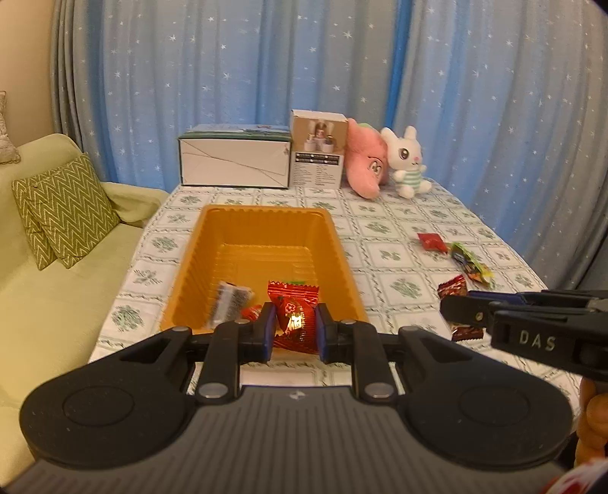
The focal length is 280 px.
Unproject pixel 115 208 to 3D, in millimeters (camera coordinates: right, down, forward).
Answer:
(-809, -144, 1077)

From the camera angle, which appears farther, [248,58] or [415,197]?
[248,58]

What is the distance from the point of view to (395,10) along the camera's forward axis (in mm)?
606

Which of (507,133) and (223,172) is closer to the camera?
(223,172)

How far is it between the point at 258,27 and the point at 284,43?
110mm

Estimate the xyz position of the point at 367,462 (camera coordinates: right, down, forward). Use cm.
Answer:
(1.3, 4.0, 3.9)

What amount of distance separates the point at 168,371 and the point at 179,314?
0.232 m

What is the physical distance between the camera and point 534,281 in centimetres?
44.7

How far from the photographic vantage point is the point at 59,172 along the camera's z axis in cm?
82.7

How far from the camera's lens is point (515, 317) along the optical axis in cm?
10.2

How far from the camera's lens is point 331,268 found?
38.6cm

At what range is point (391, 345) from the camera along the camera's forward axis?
0.302ft

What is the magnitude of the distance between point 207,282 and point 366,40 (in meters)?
0.797

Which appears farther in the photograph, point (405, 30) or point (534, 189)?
point (534, 189)

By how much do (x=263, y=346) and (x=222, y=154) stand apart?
614 mm

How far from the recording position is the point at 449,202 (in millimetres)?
730

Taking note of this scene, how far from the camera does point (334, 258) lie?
1.265 ft

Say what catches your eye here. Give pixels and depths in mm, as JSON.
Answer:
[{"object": "counter", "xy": [399, 228], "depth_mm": 572}, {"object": "orange tray", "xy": [266, 228], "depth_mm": 478}, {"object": "star-patterned curtain", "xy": [247, 68], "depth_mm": 843}]
